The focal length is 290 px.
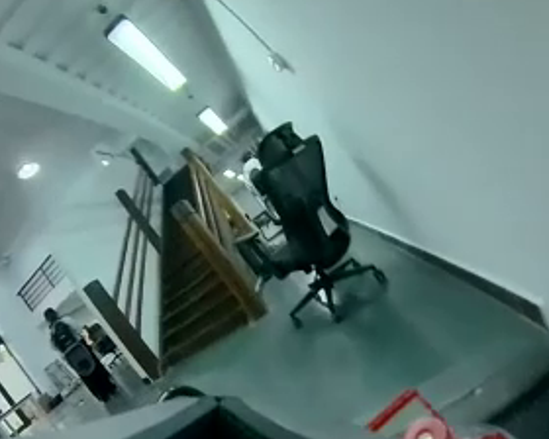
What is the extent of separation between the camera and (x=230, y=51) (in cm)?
260.9

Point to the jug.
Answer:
(440, 432)

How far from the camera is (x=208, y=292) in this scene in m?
3.21

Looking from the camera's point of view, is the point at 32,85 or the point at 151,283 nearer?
the point at 32,85

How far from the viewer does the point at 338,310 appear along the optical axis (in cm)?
180.7

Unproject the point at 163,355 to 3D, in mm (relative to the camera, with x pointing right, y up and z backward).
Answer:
(-1216, -1535, -2947)

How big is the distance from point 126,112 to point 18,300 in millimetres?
7836

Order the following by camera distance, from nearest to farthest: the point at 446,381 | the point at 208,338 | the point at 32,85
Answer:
the point at 446,381 → the point at 32,85 → the point at 208,338

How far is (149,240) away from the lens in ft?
15.26

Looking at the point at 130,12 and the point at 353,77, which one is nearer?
the point at 353,77

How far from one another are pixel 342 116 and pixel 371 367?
112.7 cm

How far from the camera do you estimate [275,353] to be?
1799mm

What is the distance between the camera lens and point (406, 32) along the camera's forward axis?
0.61 m

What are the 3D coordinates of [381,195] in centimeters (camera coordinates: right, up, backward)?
(61.2, 14.5, -170.7)

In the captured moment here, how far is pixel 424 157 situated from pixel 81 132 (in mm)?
7472

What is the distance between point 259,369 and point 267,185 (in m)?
1.13

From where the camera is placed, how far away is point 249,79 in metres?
2.85

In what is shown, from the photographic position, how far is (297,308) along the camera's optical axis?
77.32 inches
